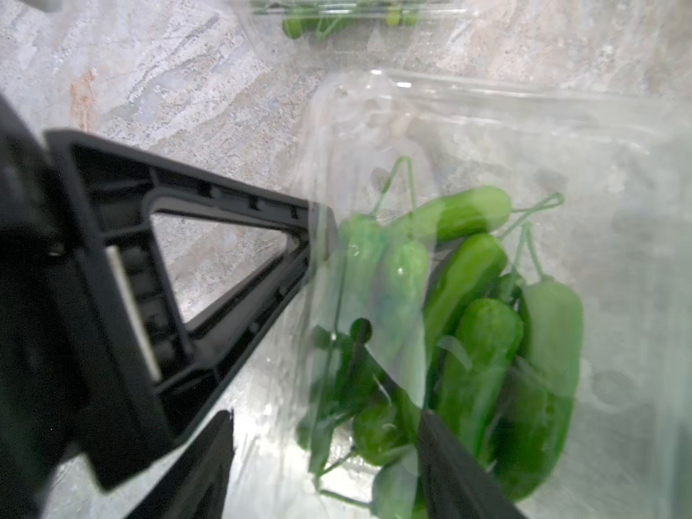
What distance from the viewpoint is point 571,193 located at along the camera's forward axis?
0.161m

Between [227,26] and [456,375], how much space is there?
0.228m

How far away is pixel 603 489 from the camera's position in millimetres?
142

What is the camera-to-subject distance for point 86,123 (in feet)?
0.588

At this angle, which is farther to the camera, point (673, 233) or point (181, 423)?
point (673, 233)

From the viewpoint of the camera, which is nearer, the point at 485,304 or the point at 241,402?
the point at 485,304

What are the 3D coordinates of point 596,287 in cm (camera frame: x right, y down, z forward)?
(12.6, 1.3, 15.4)

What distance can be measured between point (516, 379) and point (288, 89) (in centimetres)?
18.4

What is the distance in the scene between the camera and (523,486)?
119 millimetres

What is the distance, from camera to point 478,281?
129 millimetres

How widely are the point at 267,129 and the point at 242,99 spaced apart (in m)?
0.025

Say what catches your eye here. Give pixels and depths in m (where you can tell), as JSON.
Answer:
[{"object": "small green peppers", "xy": [472, 342], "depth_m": 0.119}, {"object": "clear container", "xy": [607, 134]}]

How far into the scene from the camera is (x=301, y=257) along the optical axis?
10.2 cm

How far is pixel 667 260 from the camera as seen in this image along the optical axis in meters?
0.154

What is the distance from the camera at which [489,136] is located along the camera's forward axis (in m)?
0.166

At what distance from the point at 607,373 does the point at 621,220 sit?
73 mm

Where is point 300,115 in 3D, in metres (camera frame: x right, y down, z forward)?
(-0.028, -0.080, 0.173)

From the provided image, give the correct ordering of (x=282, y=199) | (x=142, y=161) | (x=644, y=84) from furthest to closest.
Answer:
1. (x=644, y=84)
2. (x=282, y=199)
3. (x=142, y=161)
